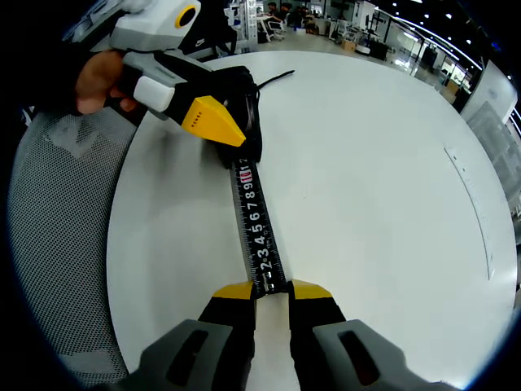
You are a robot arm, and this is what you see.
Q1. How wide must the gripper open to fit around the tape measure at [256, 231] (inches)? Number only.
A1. 1.0

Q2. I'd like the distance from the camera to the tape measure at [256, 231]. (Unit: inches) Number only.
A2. 5.1

